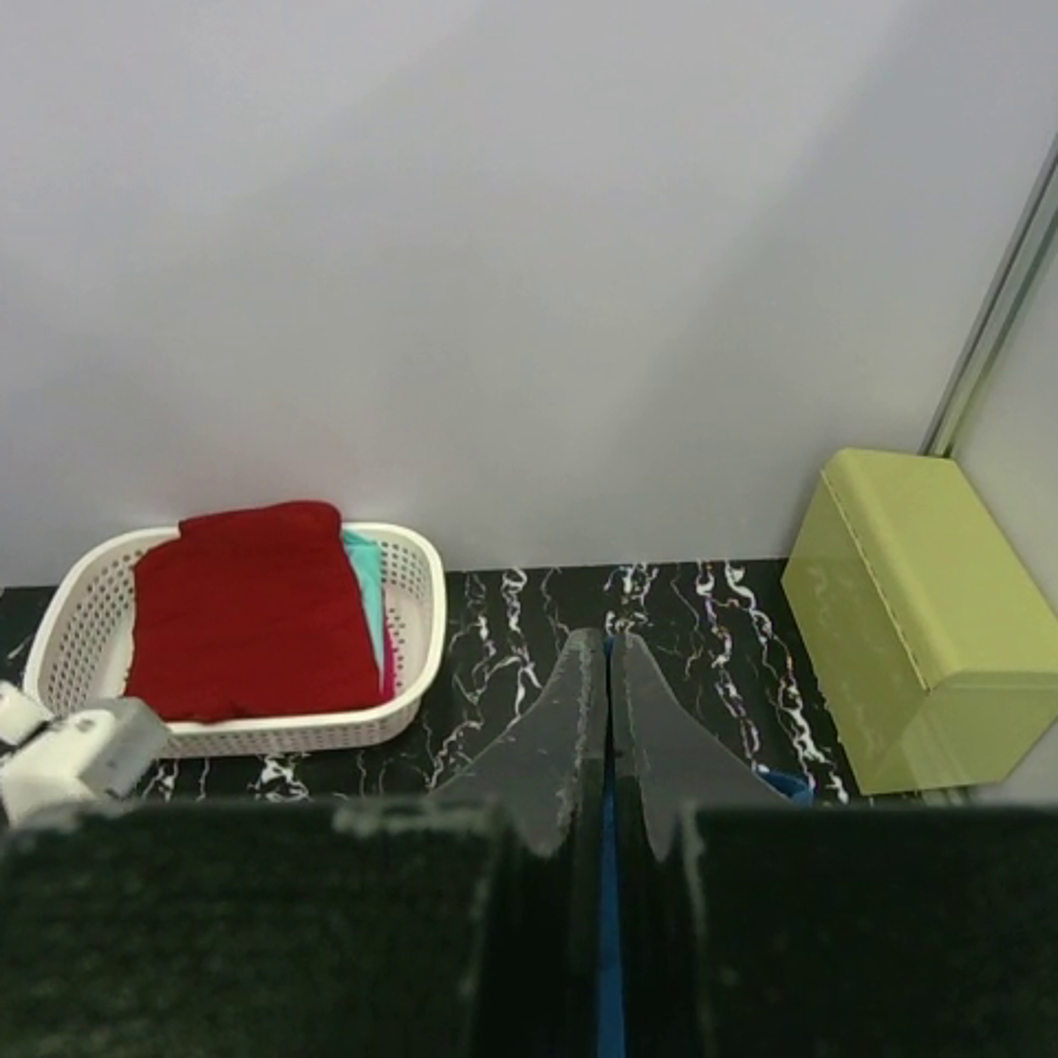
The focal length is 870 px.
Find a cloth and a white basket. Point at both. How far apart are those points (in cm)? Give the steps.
Cloth: pixel (247, 622), depth ~ 83.6 cm
White basket: pixel (82, 651), depth ~ 80.4 cm
Offset in the image plane ~ 14.5 cm
Depth offset = 83.6 - 80.4 = 3.2 cm
Distance = sqrt(offset in the image plane**2 + depth offset**2) = sqrt(14.5**2 + 3.2**2) = 14.8 cm
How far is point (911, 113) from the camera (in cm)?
66.8
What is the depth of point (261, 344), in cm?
73.9
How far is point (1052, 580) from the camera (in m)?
0.770
